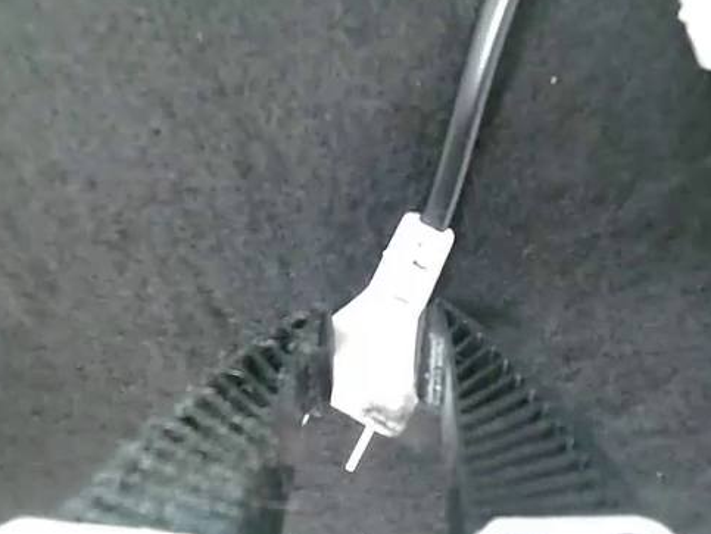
Along the depth axis, pixel 682,500 lies beyond the small white plug at 387,362 by two centimetres.
Seen from the camera, pixel 246,478 lies at a depth of nine centimetres.
Of pixel 552,325 and pixel 159,25, the camera is farther from pixel 552,325.
The depth of pixel 473,222 is eleven centimetres.
The z-distance from the camera to pixel 523,3 is nine centimetres.
Pixel 61,162 sits eleven centimetres from the camera.
